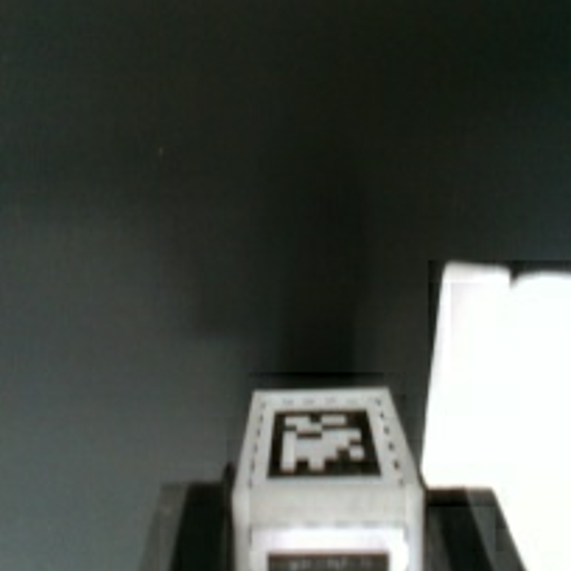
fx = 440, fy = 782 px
- What's the depth of pixel (x=365, y=1) in this frame? In centimeters, please. Leave out the unit.
= 9.9
- What's the depth of pixel (x=449, y=382) in this frame? In centimeters, please. Leave out the unit.
= 11.4
- What's the depth of pixel (x=555, y=281) in this frame? In centimeters, please. Leave out the unit.
= 11.3
- What's the depth of pixel (x=155, y=222) in this frame? In centimeters, please. Leave out the unit.
= 10.2
- What's the depth of pixel (x=116, y=200) in this frame? In centimeters, please. Leave out the unit.
= 10.0
- What's the depth of pixel (x=26, y=522) in this frame? In centimeters, please. Leave out the unit.
= 10.8
- Under 6 cm from the camera, pixel (x=9, y=365)? True or false?
= False.
